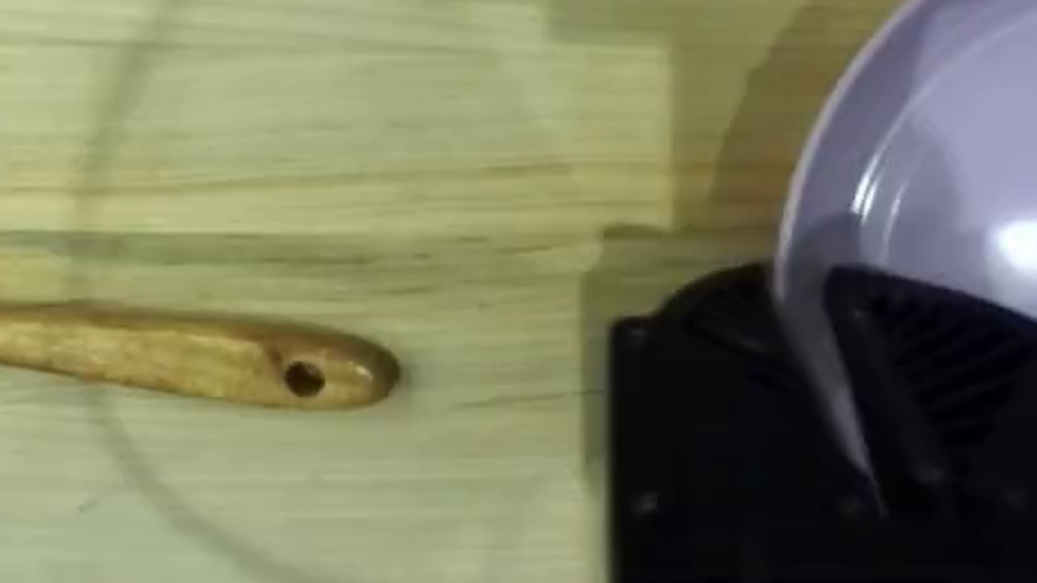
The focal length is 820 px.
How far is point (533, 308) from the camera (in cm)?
21.3
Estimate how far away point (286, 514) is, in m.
0.220
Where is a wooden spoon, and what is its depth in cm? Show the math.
Position in the image: (230, 359)
Edge pixels: (145, 387), (154, 312)
Size in the image = √((154 − 145)² + (387 − 312)²) = 76 px
Actual size ≈ 1.9 cm
Depth = focal length × actual size ÷ size in the image = 820 × 1.9 ÷ 76 = 20.5 cm
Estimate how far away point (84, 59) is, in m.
0.199
